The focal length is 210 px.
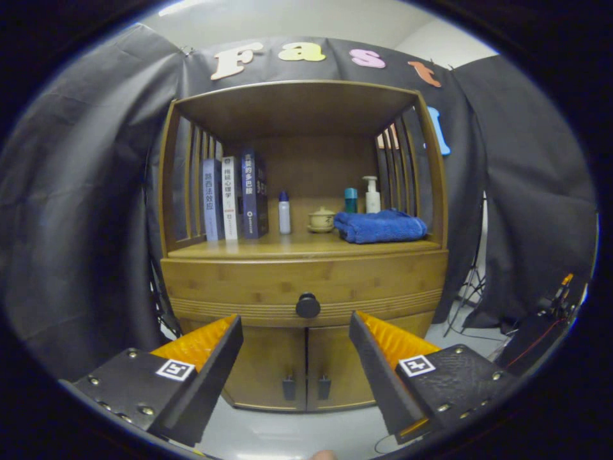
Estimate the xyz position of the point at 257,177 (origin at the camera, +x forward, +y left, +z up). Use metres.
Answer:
(0.543, 0.131, 0.165)

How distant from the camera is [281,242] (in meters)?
0.451

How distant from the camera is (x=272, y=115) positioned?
0.469m

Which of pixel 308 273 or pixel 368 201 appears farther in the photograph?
pixel 368 201

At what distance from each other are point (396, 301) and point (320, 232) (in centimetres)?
31.2

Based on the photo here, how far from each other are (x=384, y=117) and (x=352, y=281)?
499 millimetres

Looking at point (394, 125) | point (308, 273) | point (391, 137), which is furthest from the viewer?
point (391, 137)

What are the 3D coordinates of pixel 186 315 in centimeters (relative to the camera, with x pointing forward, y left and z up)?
(33.0, 23.4, -19.1)

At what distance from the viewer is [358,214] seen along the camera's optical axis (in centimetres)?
51.0

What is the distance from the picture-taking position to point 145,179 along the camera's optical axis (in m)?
0.613

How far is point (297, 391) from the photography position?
0.375 m

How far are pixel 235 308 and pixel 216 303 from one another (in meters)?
0.036

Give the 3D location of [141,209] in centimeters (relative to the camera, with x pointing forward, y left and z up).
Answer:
(59.3, 60.6, 9.7)

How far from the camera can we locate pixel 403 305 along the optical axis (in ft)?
1.124

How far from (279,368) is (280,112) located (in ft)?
2.305

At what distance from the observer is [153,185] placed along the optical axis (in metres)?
0.628

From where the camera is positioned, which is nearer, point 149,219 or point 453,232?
point 149,219

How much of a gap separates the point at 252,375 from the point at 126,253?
612mm

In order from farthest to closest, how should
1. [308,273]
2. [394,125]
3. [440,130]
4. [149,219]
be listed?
1. [440,130]
2. [149,219]
3. [394,125]
4. [308,273]

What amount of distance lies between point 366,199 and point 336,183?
12.6cm

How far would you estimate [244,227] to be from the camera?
20.41 inches

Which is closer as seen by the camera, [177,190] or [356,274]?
[356,274]

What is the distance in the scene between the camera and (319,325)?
33.9cm
